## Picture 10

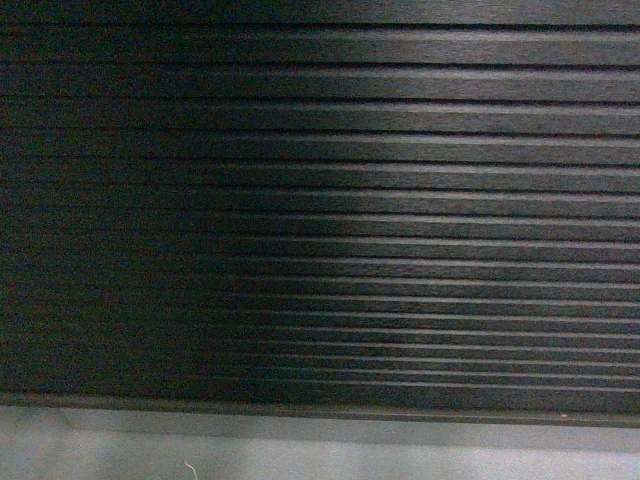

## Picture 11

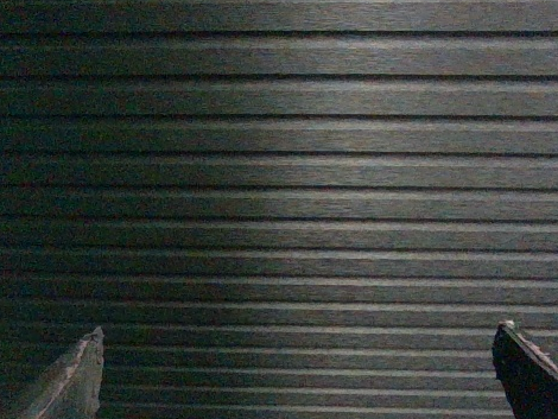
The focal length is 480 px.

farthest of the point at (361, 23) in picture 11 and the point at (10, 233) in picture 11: The point at (10, 233) in picture 11.
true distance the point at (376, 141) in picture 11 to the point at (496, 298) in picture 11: 15 centimetres.
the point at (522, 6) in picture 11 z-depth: 27 centimetres.
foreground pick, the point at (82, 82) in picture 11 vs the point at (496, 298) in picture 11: The point at (82, 82) in picture 11.
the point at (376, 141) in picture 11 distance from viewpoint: 30 centimetres.
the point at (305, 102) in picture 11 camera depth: 28 centimetres.
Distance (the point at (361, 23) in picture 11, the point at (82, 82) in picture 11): 16 centimetres.
